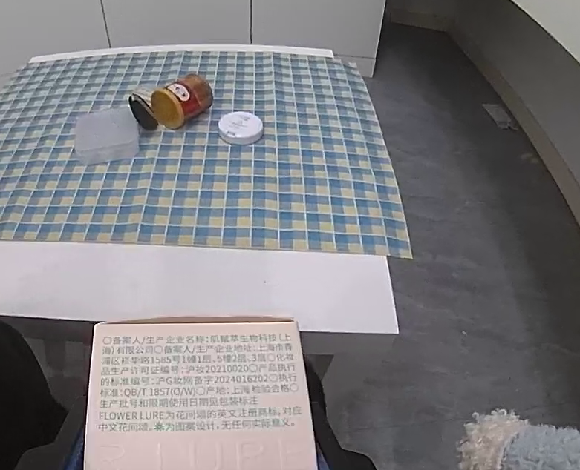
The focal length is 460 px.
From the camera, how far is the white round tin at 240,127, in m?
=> 0.597m
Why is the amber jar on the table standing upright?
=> The amber jar is not standing upright; it is lying on its side.
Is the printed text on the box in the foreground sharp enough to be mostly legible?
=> Yes, mostly legible.
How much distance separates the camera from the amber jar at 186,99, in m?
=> 0.574m
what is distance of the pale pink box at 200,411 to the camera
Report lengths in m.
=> 0.089m
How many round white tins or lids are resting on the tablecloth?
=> There is one round white tin or lid on the tablecloth.
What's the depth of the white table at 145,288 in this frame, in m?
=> 0.441m
